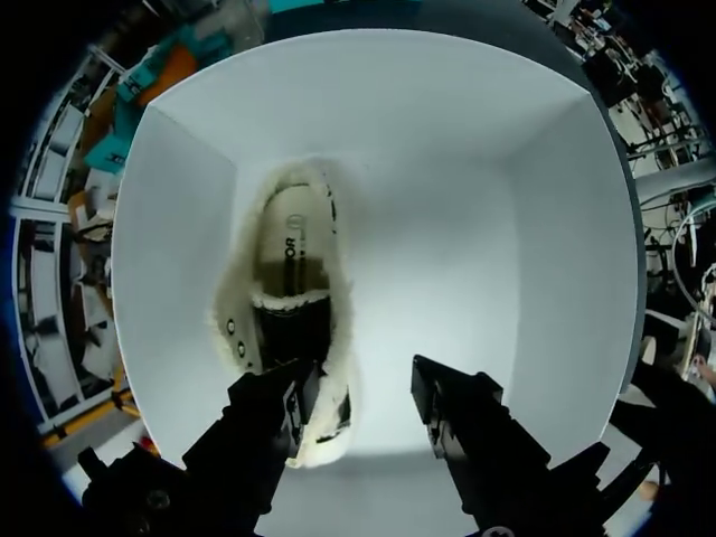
Question: From the camera, how far is the spot at (281, 160)?
Answer: Approximately 0.201 meters.

Question: Which is farther out, the spot at (420, 150) or the spot at (291, 125)?
Answer: Farther: the spot at (420, 150)

Question: How far does the spot at (542, 352) lie from the point of view of this shot?
Answer: Around 0.165 meters.

Question: quick check: the spot at (521, 374) or the spot at (498, 124) closer to cam?
Answer: The spot at (498, 124) is closest.

Question: Distance of the spot at (383, 110) from the lens?
Answer: Roughly 0.140 meters from the viewpoint.

